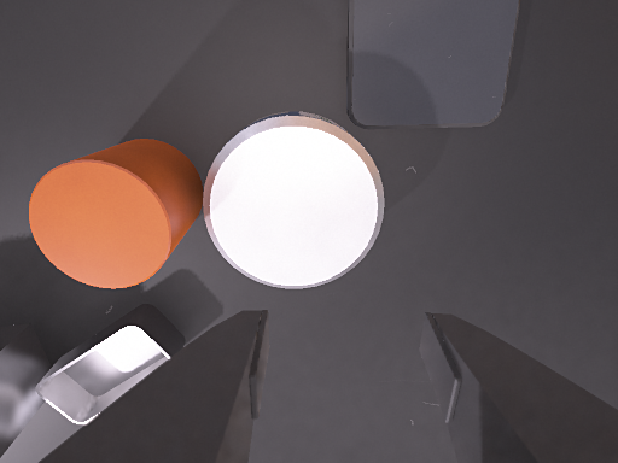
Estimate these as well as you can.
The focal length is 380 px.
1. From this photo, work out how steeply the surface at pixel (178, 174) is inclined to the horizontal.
90 degrees
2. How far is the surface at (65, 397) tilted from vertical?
0 degrees
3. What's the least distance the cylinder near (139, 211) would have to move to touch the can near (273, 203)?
0.007 m
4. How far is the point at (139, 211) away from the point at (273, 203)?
0.056 m
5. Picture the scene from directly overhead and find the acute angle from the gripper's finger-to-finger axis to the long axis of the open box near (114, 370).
35 degrees
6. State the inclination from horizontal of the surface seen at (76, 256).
0 degrees
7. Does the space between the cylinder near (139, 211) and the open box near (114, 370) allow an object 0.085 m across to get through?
No
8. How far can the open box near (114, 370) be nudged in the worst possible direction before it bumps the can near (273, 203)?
0.069 m
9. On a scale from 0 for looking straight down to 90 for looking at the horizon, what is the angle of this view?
22 degrees
